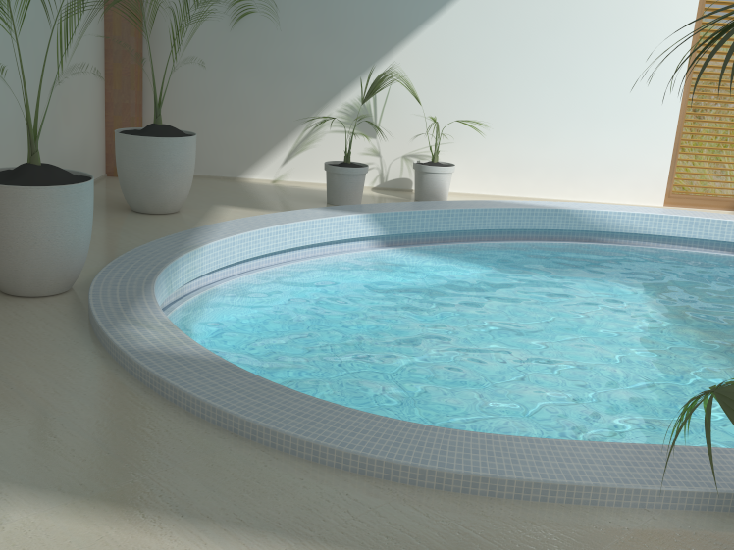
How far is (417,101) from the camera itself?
28.9 feet

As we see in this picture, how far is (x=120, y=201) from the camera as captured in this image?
7.49 metres

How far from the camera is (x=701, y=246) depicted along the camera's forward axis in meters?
8.50

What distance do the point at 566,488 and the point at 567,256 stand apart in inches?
199

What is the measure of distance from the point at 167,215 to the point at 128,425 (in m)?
3.99

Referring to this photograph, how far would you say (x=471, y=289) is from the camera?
6.54m

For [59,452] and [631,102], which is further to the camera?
[631,102]

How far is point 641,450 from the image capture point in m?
3.29

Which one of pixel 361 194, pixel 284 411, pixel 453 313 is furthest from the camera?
pixel 361 194

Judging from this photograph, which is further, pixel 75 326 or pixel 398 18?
pixel 398 18

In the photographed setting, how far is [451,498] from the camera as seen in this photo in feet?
9.79

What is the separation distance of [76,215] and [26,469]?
6.66ft

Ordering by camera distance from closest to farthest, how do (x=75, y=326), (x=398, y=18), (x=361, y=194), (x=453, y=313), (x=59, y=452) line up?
(x=59, y=452) → (x=75, y=326) → (x=453, y=313) → (x=361, y=194) → (x=398, y=18)

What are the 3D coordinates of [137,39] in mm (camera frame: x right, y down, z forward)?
(-2223, -2282, 8400)

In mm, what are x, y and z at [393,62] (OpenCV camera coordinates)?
(265, -2118, 8720)

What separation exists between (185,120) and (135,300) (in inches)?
182

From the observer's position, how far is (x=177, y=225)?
676cm

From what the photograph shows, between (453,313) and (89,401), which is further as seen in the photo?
(453,313)

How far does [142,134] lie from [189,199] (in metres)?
1.03

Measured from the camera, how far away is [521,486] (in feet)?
9.83

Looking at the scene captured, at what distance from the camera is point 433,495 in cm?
299

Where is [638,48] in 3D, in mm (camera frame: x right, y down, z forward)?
(2667, -2230, 8724)

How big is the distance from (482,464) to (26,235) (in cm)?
278
